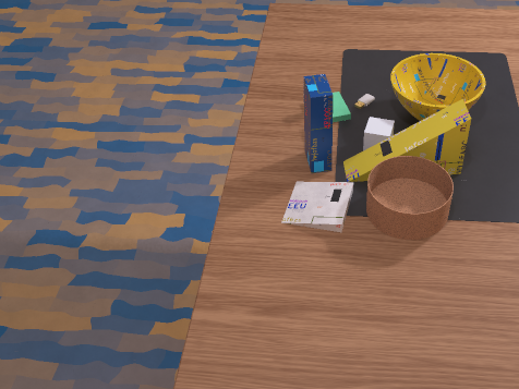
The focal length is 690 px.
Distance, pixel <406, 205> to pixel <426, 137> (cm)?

10.1 cm

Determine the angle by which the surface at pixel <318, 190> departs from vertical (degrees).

79°

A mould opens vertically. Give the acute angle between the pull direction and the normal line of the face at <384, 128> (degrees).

0°

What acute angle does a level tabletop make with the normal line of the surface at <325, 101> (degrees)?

1°

